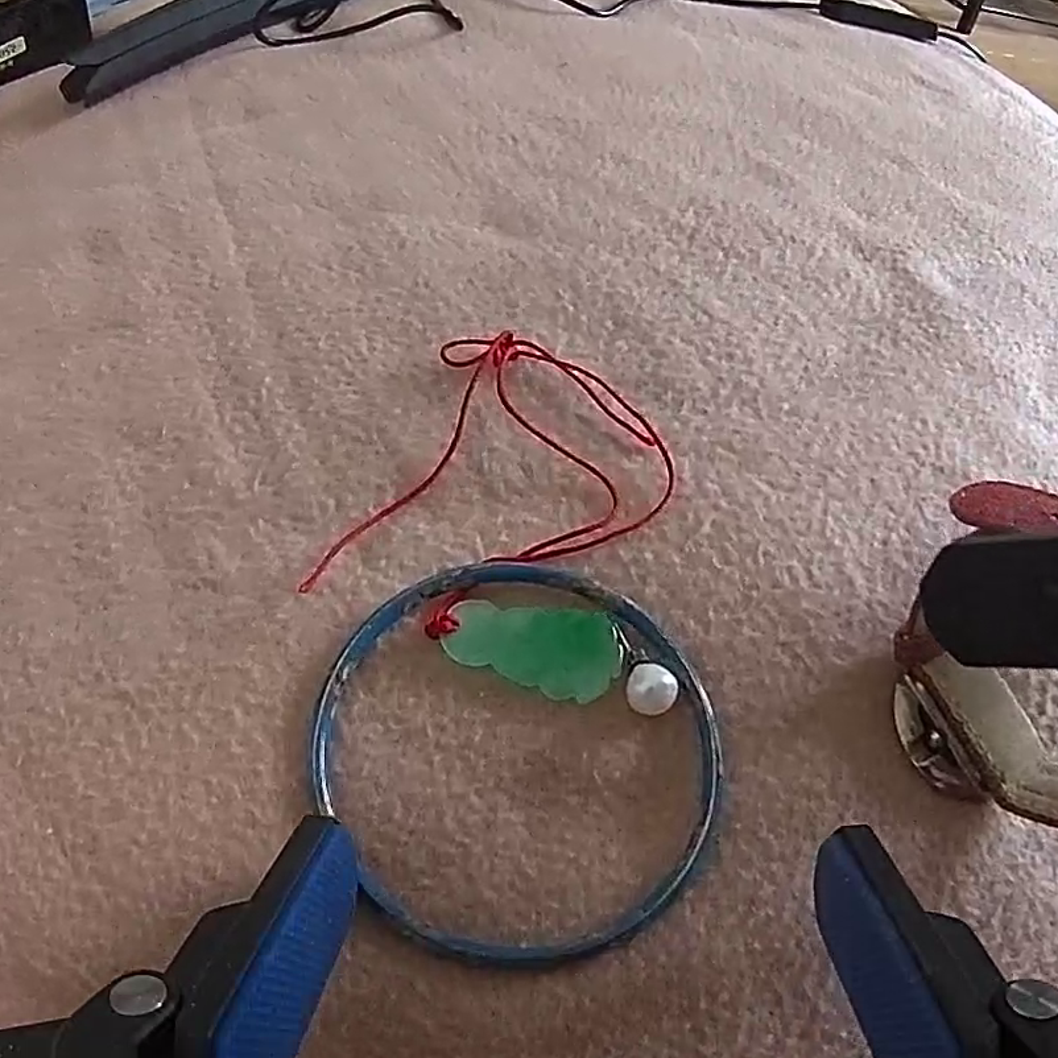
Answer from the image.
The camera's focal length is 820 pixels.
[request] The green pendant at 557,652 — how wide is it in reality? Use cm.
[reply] Around 1.5 cm
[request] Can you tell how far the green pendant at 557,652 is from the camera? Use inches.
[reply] Around 5.6 in
